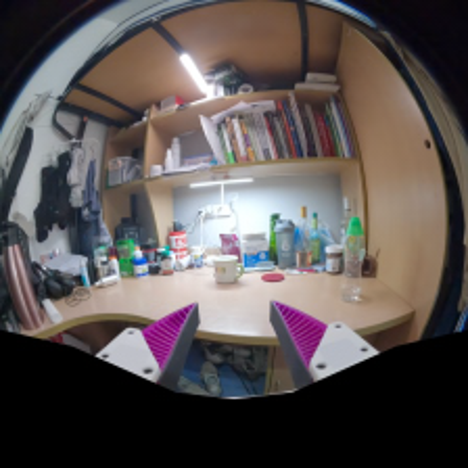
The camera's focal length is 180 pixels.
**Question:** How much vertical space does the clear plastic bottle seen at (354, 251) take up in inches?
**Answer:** 8.2 inches

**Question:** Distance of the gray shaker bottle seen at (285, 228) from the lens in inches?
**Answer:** 29.6 inches

